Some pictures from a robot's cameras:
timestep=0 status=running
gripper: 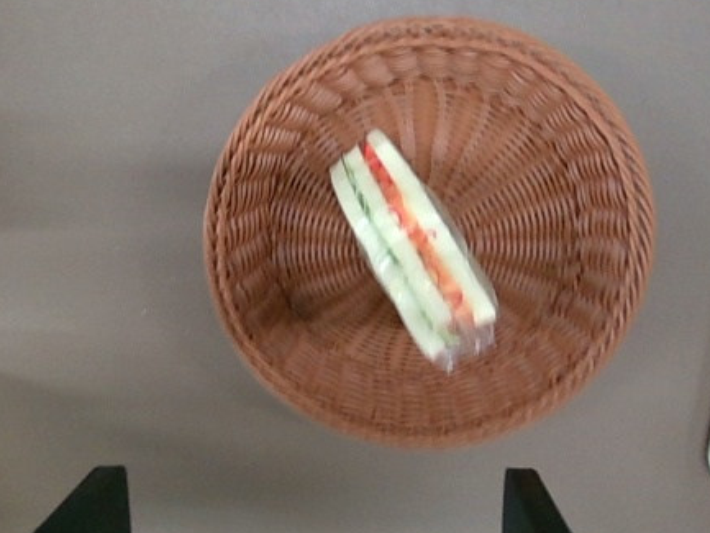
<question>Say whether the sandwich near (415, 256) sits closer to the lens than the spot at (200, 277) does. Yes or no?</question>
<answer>Yes</answer>
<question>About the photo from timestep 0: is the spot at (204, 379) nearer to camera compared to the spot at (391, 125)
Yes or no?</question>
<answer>No</answer>
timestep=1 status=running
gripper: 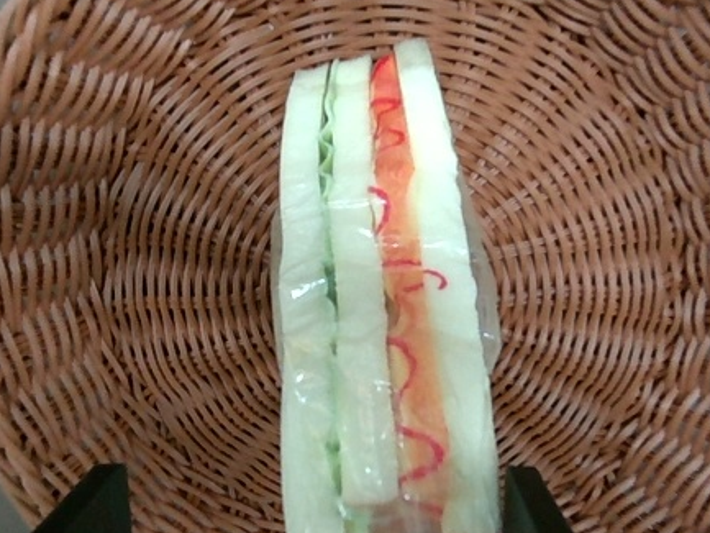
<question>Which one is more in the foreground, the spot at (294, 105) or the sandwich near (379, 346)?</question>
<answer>The sandwich near (379, 346)</answer>
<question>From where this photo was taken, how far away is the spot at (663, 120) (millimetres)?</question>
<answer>About 217 mm</answer>
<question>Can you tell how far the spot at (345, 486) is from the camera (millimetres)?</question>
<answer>About 139 mm</answer>
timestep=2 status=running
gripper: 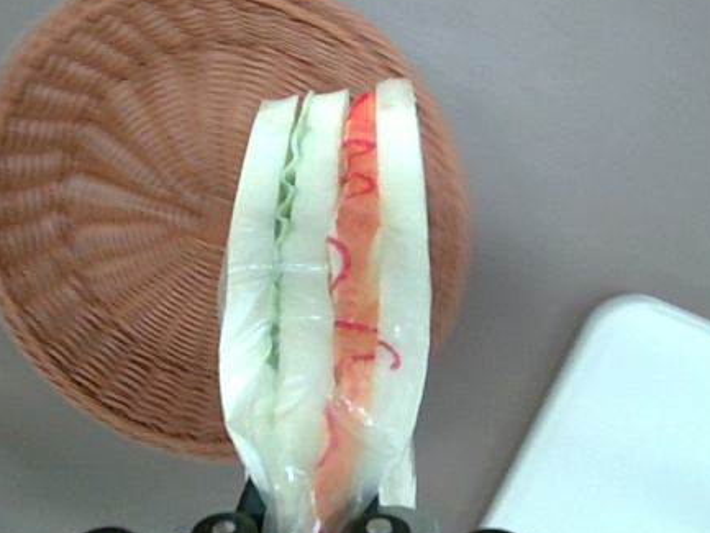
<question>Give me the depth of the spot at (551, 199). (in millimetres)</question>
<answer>About 402 mm</answer>
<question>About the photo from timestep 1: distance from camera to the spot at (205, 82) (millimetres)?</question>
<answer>About 227 mm</answer>
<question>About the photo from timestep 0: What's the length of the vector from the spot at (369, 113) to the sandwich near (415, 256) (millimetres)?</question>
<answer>About 114 mm</answer>
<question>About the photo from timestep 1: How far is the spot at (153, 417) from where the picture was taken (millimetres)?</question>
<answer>About 255 mm</answer>
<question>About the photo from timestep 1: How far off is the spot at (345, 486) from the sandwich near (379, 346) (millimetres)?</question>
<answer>About 32 mm</answer>
